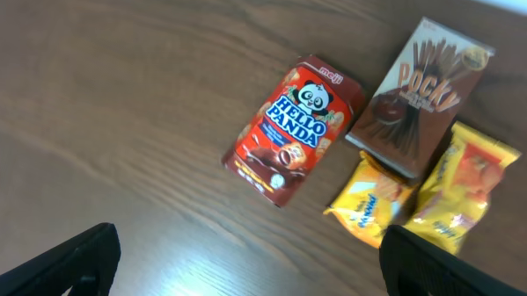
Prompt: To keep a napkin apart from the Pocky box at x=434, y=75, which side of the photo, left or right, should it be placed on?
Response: left

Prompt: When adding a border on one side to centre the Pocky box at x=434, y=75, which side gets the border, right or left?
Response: right

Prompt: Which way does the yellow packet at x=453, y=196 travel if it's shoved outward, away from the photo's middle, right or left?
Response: right

